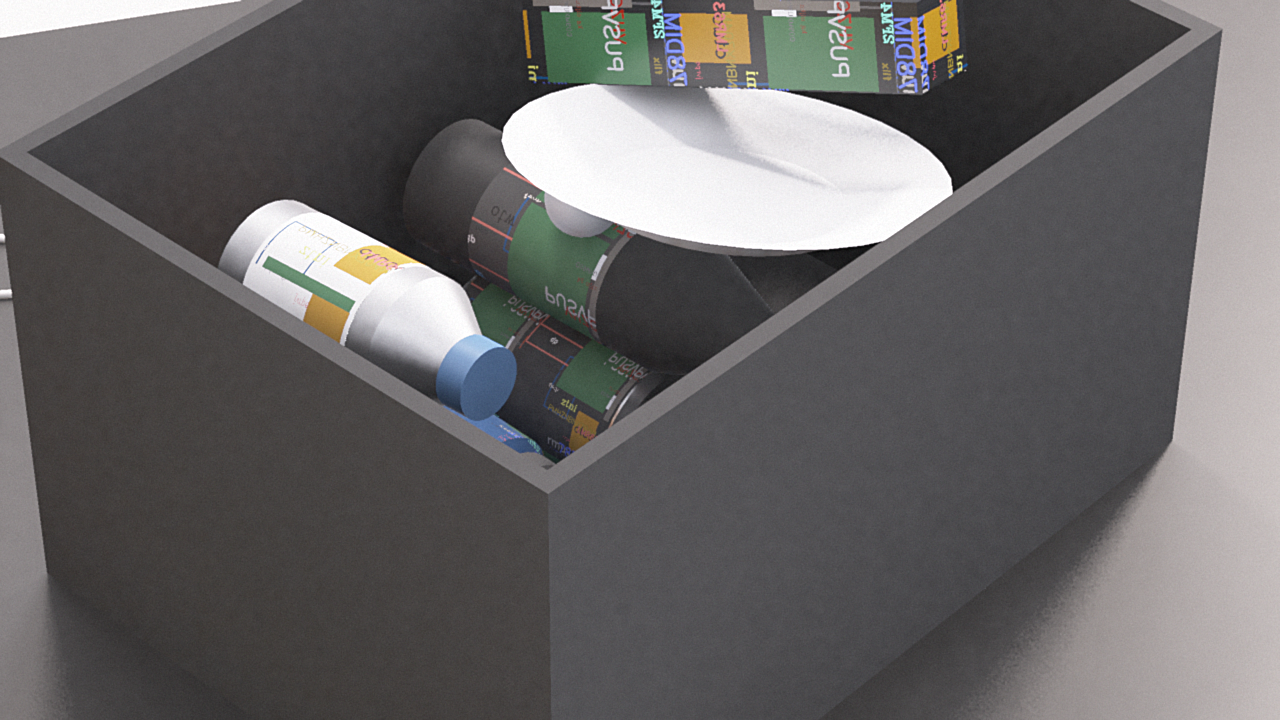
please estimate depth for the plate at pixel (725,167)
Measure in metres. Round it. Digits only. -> 1.6
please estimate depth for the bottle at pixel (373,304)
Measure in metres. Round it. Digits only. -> 1.4
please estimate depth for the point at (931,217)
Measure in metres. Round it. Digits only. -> 1.4
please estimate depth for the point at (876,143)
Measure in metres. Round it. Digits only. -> 1.6
